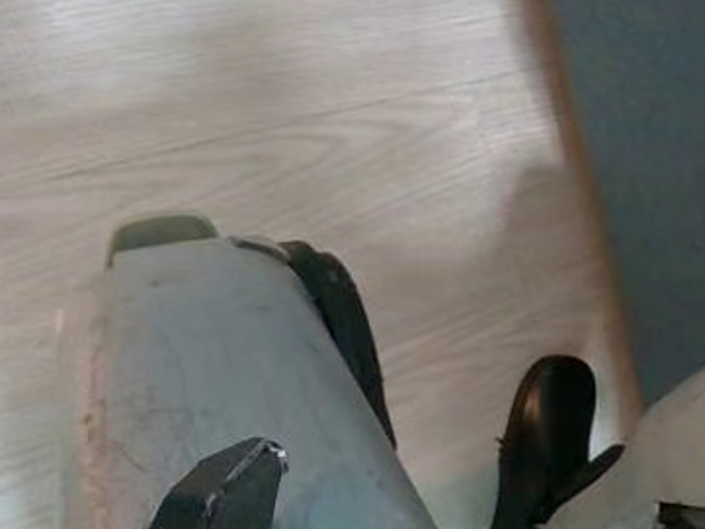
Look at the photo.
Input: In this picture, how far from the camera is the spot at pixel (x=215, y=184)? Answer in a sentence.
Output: The distance from the camera to the spot at pixel (x=215, y=184) is 55.3 centimeters.
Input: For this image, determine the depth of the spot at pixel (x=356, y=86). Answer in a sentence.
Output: Along the camera's viewing axis, the spot at pixel (x=356, y=86) is 58.4 centimeters out.
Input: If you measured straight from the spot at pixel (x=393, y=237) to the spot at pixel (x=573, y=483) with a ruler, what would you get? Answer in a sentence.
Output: The straight-line distance between the spot at pixel (x=393, y=237) and the spot at pixel (x=573, y=483) is 21.9 centimeters.
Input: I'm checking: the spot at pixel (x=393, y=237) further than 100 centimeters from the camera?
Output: No
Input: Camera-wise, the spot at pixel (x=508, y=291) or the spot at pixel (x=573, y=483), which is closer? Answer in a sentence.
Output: Of the spot at pixel (x=508, y=291) and the spot at pixel (x=573, y=483), nearest the camera position is the spot at pixel (x=573, y=483).
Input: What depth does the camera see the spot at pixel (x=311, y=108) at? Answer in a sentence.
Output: Relative to the camera, the spot at pixel (x=311, y=108) sits at a depth of 57.4 centimeters.
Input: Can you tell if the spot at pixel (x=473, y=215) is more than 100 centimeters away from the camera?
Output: No
